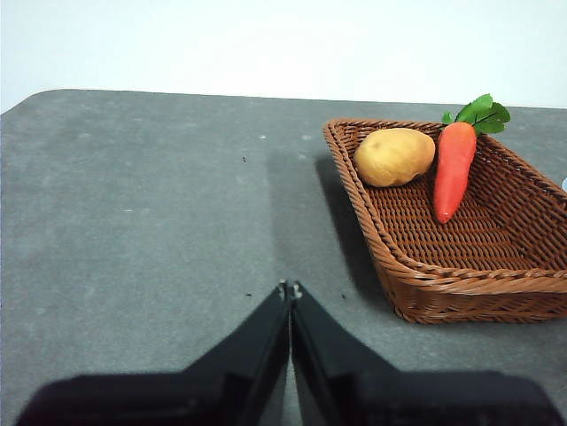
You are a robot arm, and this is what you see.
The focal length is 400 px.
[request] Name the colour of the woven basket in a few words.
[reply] Reddish brown
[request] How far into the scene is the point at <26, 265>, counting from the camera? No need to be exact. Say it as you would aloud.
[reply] Thirty-one centimetres
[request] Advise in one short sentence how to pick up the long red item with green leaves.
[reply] Grip it gently around its red body, keeping clear of the leaves.
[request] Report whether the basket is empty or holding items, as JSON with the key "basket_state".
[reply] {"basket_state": "holding items"}
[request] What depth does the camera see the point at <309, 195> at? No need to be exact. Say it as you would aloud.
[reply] Forty-four centimetres
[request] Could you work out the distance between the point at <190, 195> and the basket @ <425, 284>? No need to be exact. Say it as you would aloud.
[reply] Twenty-seven centimetres
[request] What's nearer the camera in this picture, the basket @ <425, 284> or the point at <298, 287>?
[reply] The point at <298, 287>
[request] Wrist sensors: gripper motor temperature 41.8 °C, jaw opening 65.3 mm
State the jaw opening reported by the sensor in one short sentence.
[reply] The jaw opening is 65.3 mm.
